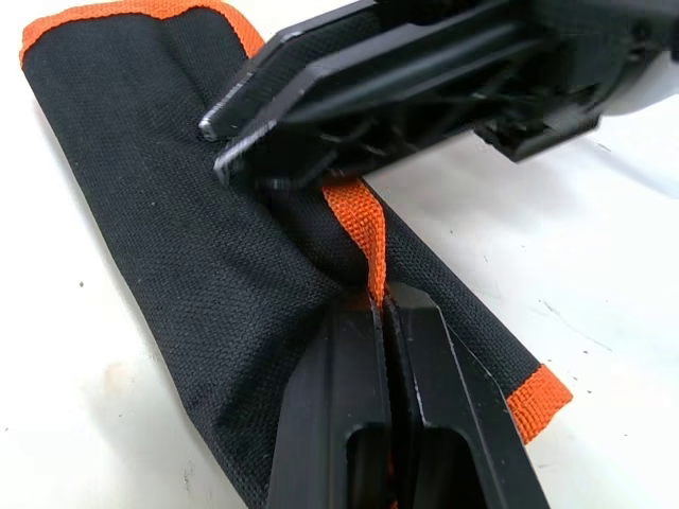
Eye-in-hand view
Operator: What's the extra depth of pixel (624,416) beyond pixel (442,97)?
Robot: 0.030 m
Operator: What's the extra depth of pixel (156,30) beyond pixel (160,279)?
Robot: 0.038 m
Operator: What distance separates pixel (276,226) from the camera?
Robot: 0.100 m
